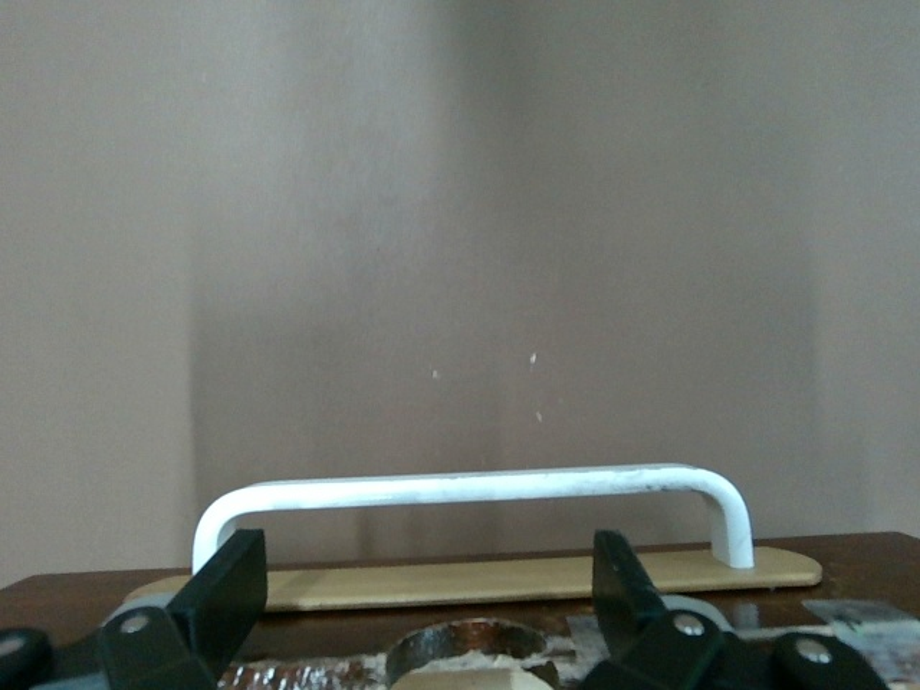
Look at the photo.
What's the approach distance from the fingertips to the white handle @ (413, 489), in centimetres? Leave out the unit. 2.8
